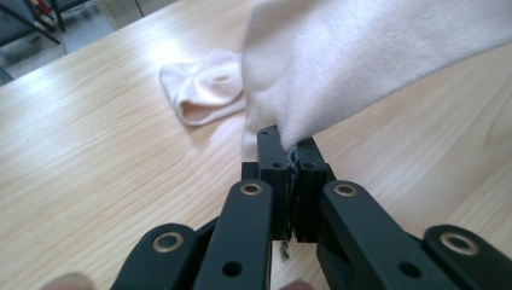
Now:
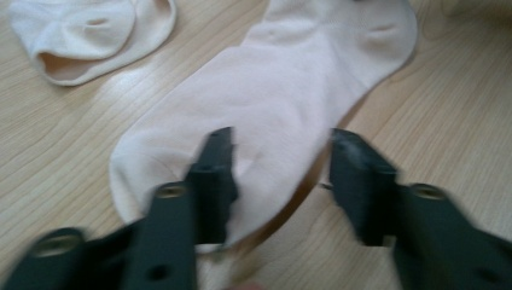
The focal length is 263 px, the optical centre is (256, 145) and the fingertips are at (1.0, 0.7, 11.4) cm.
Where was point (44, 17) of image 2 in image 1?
[183, 74]
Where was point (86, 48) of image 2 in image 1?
[210, 98]
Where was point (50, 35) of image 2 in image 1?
[187, 88]
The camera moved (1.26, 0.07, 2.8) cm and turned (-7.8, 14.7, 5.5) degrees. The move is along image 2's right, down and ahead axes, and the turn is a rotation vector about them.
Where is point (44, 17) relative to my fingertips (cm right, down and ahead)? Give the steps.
Same point in image 1: (183, 74)
Lens distortion: small
Corrected for the turn = (183, 74) rotated by (7.8, -14.7, -5.5) degrees = (87, 35)
Disparity in x = 87 − 44 = 43 px
Pixels from centre = 87 − 256 = -169 px
Depth = (focal length × move right − pixels from centre × move ahead) ÷ disparity = (263 × 1.26 − (-169) × 2.8) ÷ 43 = (331.38 − (-473.2)) ÷ 43 = 804.58 ÷ 43 = 18.7 cm
Right of the camera ≈ -15.2 cm
Down from the camera ≈ -9.2 cm
Offset = (right, down, depth) − fingertips = (-15.2, -9.2, 18.7) − (1.0, 0.7, 11.4) = (-16.2, -9.9, 7.3) cm
If I closed now, would that point be between the fingertips? no
